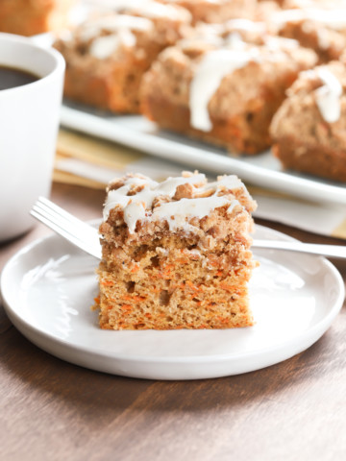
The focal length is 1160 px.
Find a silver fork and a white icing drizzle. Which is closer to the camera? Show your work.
Silver fork: at (67, 226), depth: about 50.3 cm
White icing drizzle: at (172, 207), depth: about 45.3 cm
Comparison: 45.3 < 50.3
Closer: white icing drizzle
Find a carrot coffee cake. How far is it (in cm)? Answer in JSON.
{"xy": [222, 88], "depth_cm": 62.1}
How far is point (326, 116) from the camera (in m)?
0.582
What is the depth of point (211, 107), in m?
0.627
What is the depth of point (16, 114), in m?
0.516
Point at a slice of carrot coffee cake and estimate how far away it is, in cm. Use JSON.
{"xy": [175, 254], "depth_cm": 45.5}
